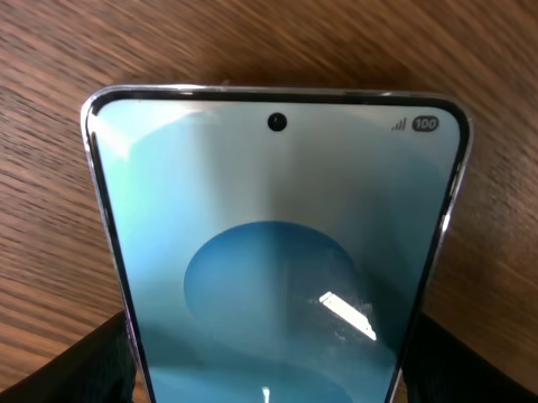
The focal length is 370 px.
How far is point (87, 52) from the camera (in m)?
0.065
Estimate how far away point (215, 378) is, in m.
0.087
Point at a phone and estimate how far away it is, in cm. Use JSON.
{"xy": [276, 189], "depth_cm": 6.4}
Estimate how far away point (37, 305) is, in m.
0.093
